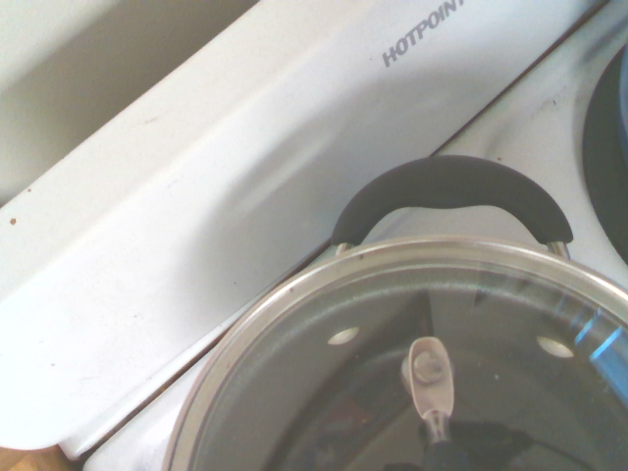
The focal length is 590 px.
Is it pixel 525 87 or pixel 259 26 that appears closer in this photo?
pixel 259 26

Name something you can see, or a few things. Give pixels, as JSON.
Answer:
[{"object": "glass lid", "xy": [324, 392]}]

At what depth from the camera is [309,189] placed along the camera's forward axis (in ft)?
0.816

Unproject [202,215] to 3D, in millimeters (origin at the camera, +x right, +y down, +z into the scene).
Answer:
(-41, -5, 215)

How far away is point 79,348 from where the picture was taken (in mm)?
221

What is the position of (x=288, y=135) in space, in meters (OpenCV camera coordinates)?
(-0.010, -0.035, 0.218)

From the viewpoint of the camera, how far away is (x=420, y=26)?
22.8 centimetres

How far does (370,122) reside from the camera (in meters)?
0.245

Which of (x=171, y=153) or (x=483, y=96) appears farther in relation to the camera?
(x=483, y=96)

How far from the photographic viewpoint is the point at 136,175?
19.4cm

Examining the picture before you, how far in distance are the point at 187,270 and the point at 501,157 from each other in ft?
0.538

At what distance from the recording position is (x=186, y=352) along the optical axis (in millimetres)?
274

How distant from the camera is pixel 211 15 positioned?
33.3 centimetres

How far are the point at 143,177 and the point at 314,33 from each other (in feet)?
0.247

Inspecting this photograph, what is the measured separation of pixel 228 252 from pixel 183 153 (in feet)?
0.190

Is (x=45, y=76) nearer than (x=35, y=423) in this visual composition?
No

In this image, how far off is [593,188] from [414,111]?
9.7cm

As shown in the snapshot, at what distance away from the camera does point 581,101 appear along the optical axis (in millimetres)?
300
